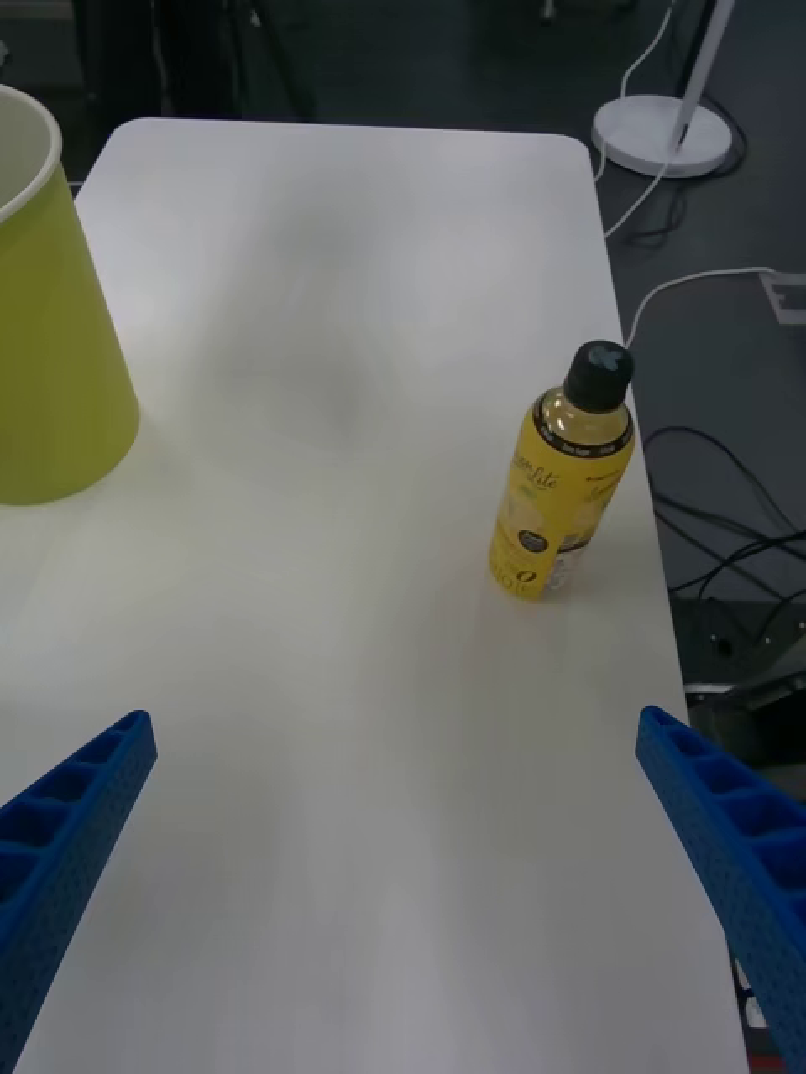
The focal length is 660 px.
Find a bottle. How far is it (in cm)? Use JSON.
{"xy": [561, 477], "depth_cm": 34.7}
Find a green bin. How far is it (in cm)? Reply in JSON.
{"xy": [51, 338], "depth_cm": 42.4}
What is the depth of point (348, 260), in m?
0.683
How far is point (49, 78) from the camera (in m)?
2.073
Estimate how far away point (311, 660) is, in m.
0.450
